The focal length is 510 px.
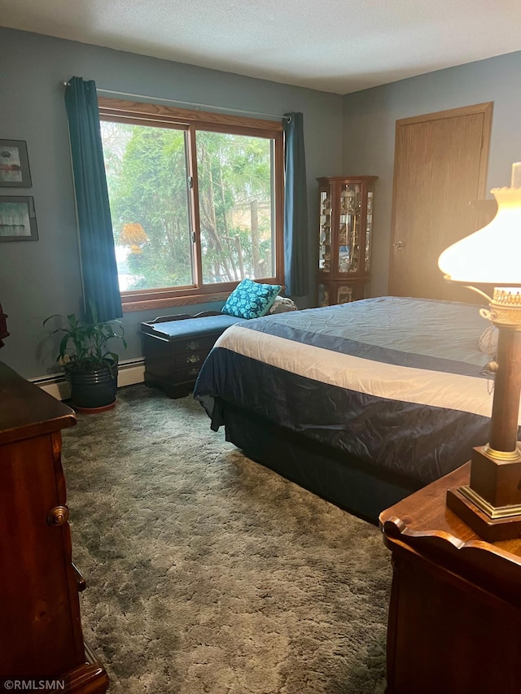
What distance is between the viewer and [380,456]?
204 cm

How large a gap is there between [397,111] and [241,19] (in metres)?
2.12

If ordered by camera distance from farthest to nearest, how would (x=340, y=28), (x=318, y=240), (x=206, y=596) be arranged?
(x=318, y=240) → (x=340, y=28) → (x=206, y=596)

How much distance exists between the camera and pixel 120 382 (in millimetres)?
4168

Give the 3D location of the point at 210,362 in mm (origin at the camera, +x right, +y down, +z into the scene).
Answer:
(-280, 86, 2859)

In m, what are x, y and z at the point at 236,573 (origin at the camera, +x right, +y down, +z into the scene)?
(-0.09, 0.87, 1.97)

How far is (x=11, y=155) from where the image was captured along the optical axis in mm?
3410

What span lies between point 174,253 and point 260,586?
3.14 m

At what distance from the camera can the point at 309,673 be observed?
5.01ft

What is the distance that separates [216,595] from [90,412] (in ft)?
6.95

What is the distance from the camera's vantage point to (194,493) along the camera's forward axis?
2549 millimetres

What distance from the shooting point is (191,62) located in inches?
160

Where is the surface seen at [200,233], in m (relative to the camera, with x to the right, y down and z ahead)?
(-0.53, -1.00, 4.51)

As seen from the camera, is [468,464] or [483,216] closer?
[468,464]

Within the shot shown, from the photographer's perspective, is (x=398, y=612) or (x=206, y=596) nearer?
(x=398, y=612)

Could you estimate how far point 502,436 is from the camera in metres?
1.07

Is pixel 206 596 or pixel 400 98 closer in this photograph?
pixel 206 596

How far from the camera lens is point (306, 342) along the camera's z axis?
98.0 inches

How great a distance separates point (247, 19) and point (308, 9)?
389 millimetres

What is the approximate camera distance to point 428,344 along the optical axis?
231 cm

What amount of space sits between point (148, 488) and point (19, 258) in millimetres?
1964

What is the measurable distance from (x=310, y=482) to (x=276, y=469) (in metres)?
0.28

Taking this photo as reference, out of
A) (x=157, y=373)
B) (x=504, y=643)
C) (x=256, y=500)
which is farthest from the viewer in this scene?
(x=157, y=373)
